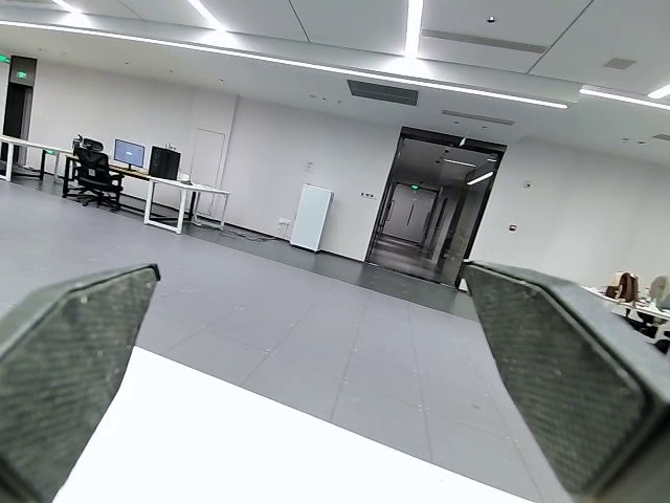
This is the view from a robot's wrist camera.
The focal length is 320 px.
Give me the depth of the point at <125, 296>. Measure in cm.
7.9
I want to know how far the point at <311, 425> is from the camera. Measure in cm.
44.0
Tell me the distance from the viewpoint to the point at <601, 475>. Measure in cm.
5.4
